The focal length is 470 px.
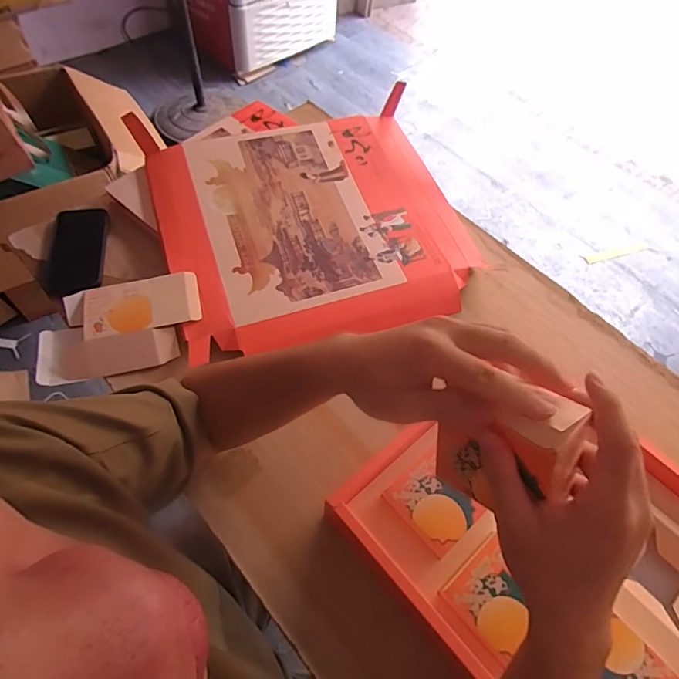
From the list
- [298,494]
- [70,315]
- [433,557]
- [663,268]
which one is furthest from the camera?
[663,268]

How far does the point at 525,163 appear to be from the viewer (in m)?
2.296

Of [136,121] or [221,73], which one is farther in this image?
[221,73]

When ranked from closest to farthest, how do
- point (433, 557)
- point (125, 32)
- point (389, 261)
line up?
point (433, 557) < point (389, 261) < point (125, 32)

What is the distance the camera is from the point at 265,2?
7.409 feet

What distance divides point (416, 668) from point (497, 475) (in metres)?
0.276

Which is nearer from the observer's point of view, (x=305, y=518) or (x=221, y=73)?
(x=305, y=518)

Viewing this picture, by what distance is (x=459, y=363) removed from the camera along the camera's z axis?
1.004ft

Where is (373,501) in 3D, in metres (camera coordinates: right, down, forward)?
(0.037, 0.179, 0.525)

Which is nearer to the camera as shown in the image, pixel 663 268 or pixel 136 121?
pixel 136 121

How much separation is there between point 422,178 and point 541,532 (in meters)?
0.687

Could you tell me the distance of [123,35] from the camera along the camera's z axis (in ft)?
7.553

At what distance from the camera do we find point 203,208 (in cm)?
73.4

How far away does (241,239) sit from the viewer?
720mm

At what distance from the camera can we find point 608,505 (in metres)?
0.276

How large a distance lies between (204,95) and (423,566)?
7.358 feet

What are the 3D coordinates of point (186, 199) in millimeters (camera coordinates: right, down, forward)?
(-238, -218, 736)

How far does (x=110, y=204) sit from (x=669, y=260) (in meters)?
2.241

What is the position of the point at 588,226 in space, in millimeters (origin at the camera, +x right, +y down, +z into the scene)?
(1112, -505, 2116)

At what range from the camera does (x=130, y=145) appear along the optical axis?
151.6 cm

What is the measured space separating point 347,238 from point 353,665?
55.5cm

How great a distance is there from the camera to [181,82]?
213.2 cm

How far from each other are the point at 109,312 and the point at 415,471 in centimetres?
44.0
